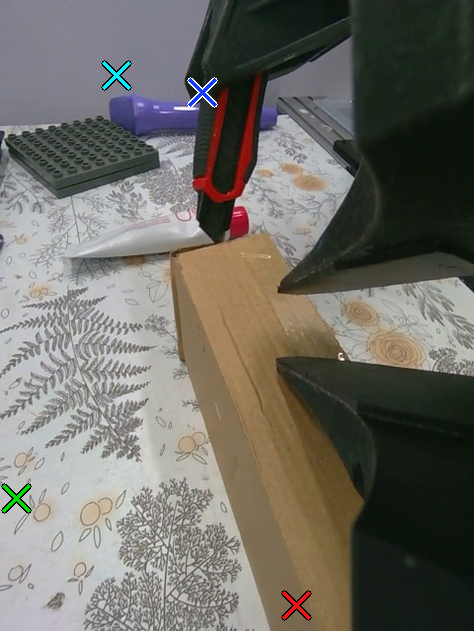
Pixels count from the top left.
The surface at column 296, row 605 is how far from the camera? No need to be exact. 0.12 m
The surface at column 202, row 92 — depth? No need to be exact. 0.19 m
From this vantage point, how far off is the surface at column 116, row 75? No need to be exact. 0.56 m
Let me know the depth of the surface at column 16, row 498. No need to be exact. 0.20 m
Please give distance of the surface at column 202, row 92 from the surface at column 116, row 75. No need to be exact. 0.47 m
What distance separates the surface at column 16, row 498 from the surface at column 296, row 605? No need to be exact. 0.16 m
